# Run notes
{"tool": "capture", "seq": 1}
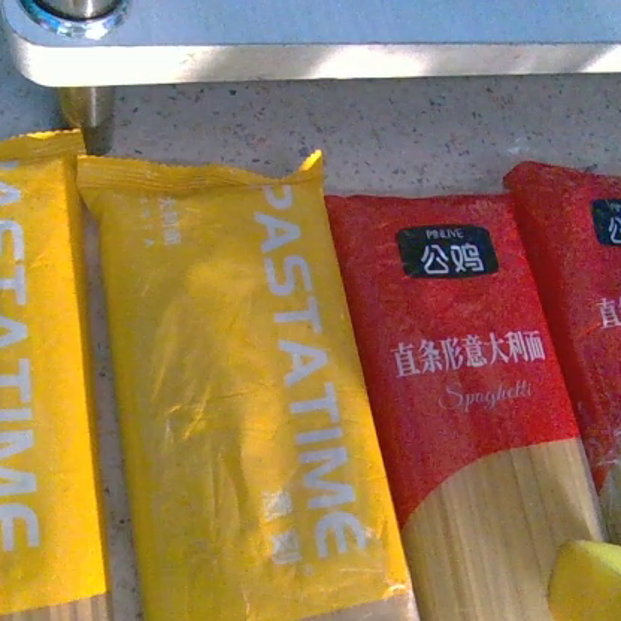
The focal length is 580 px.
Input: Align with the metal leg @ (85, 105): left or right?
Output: Pretty sure it's left.
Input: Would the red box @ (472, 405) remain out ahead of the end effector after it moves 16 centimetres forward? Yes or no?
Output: No.
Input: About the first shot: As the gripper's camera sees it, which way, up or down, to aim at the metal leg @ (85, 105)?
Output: Up from the camera's view.
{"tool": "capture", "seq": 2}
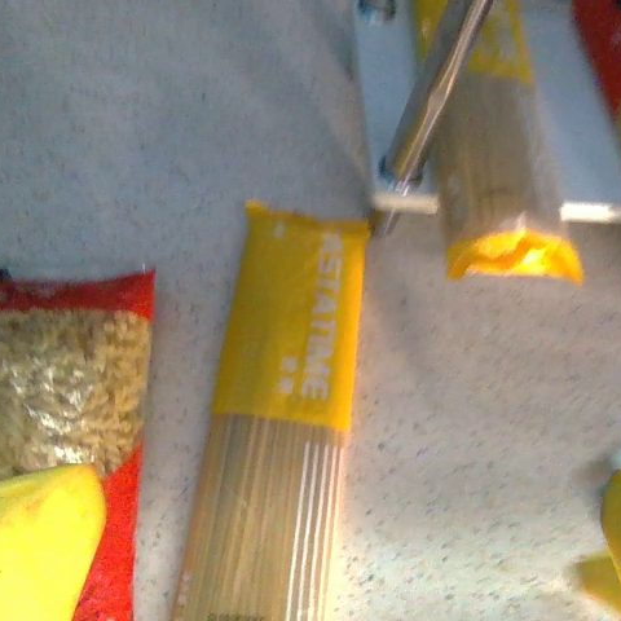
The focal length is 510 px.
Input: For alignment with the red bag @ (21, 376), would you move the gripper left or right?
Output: The red bag @ (21, 376)? left.
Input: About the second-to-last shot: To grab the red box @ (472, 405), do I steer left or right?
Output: Right, no doubt.
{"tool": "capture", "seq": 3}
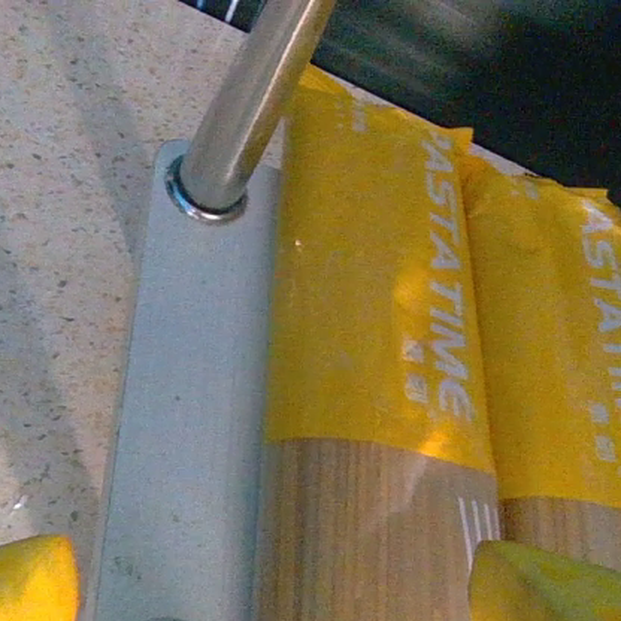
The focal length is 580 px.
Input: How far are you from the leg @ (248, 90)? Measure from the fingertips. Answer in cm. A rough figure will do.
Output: About 13 centimetres.
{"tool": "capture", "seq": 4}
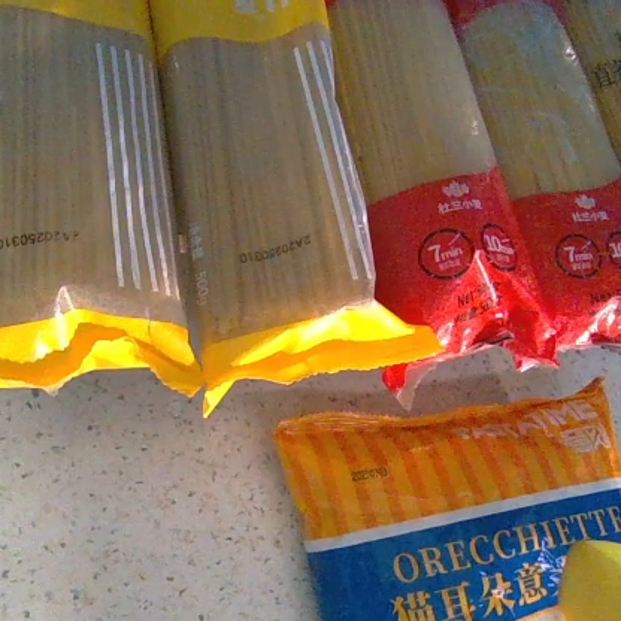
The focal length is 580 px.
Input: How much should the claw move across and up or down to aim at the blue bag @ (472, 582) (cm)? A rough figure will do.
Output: Translate 8 centimetres to the right and 12 centimetres down.
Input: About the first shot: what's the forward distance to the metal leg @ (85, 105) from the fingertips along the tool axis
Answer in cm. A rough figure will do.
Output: Approximately 14 centimetres.
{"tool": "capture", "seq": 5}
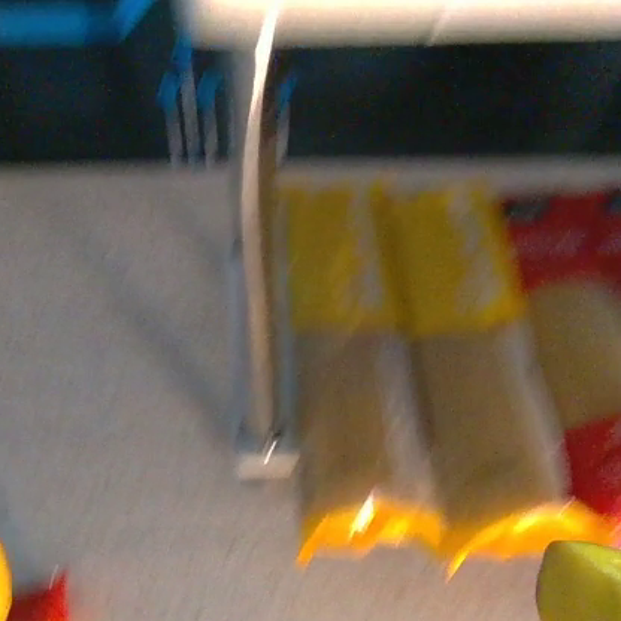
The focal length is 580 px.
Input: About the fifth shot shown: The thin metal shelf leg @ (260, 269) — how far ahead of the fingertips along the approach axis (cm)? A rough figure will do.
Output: Something like 16 centimetres.
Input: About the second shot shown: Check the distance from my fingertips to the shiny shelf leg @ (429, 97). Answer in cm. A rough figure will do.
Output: That's about 23 centimetres.
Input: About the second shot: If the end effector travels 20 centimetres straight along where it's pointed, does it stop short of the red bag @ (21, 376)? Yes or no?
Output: No.
